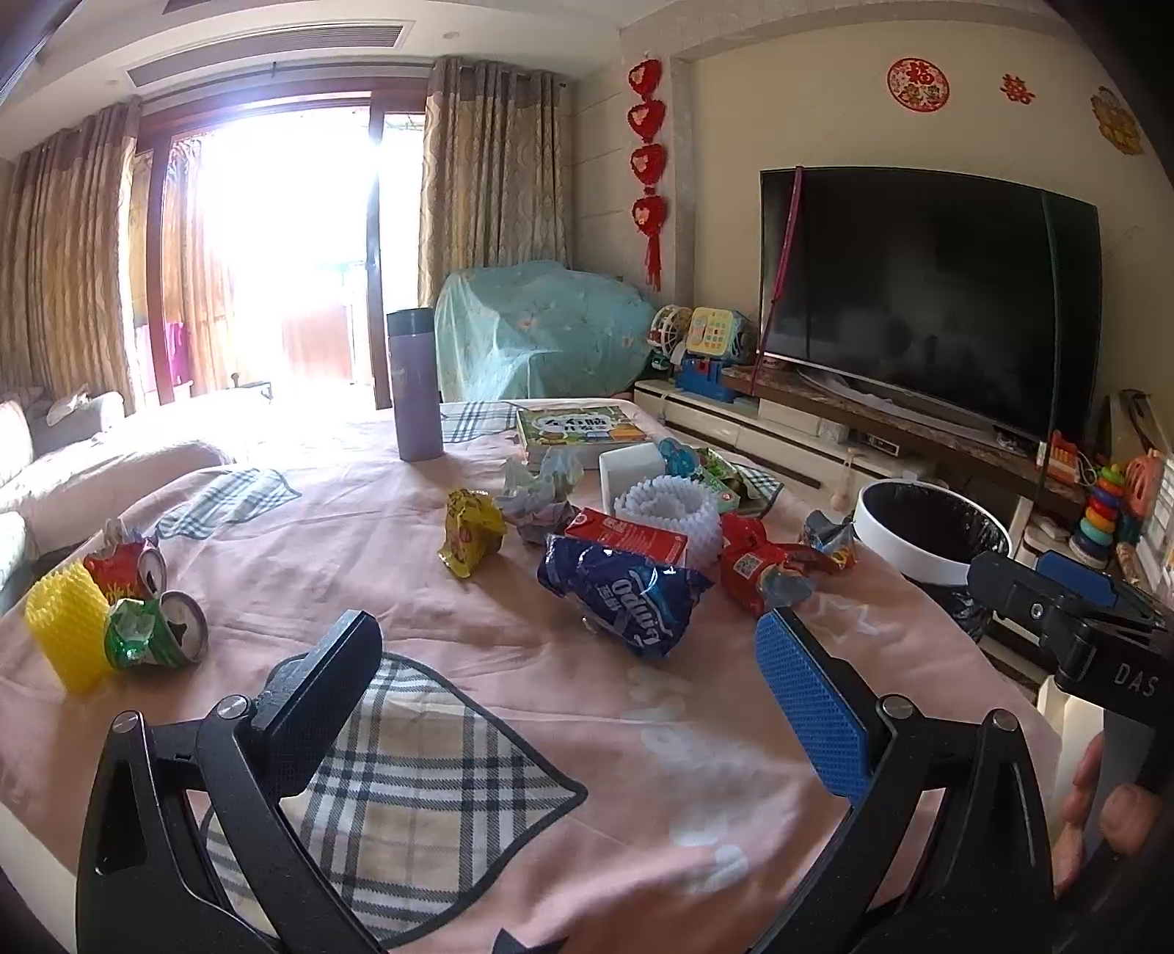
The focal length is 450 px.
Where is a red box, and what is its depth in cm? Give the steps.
Position in the image: (662, 544)
Edge pixels: (573, 521), (685, 552)
Apparent size = sqrt((685 - 573)^2 + (552 - 521)^2) = 116 px
Physical size: about 8.4 cm
Depth = focal length * physical size / apparent size = 450 * 8.4 / 116 = 32.6 cm
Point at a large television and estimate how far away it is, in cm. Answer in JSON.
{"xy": [919, 282], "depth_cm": 92.7}
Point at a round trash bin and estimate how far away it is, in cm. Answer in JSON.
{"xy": [923, 528], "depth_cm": 43.2}
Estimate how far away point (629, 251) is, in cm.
212.7
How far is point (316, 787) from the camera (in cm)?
16.2
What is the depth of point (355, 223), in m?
2.931
